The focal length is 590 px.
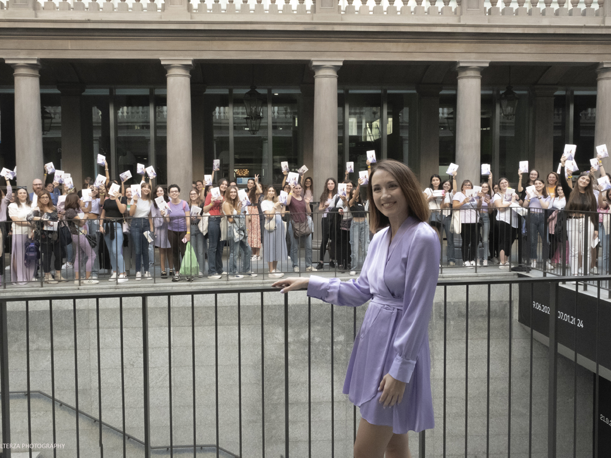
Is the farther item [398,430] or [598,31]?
[598,31]

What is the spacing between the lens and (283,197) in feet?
40.4

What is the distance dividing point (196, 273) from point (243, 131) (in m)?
9.89

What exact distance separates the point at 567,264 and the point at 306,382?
531 centimetres

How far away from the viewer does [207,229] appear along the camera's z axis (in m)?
11.6

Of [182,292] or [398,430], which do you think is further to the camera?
[182,292]

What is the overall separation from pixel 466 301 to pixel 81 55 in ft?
46.1

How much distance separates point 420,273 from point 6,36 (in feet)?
50.6

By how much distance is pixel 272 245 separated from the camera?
11.6m

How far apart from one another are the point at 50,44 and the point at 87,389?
904cm

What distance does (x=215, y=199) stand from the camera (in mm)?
12039

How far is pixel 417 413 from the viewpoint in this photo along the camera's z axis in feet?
10.2

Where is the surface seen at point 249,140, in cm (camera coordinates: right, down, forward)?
(-193, -306, 2052)

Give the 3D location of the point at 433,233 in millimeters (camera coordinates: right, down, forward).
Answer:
(649, 22, 3014)

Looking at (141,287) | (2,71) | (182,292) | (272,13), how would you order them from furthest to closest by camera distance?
(2,71), (272,13), (141,287), (182,292)

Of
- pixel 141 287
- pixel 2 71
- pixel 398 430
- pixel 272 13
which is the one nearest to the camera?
pixel 398 430

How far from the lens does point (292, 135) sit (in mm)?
20542

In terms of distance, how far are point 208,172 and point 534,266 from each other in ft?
38.9

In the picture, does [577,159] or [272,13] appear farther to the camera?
[577,159]

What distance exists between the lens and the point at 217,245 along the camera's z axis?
11.7 m

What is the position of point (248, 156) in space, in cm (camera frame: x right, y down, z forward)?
(-198, -253, 2050)

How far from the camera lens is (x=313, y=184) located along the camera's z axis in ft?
52.5

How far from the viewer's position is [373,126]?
21.0 metres
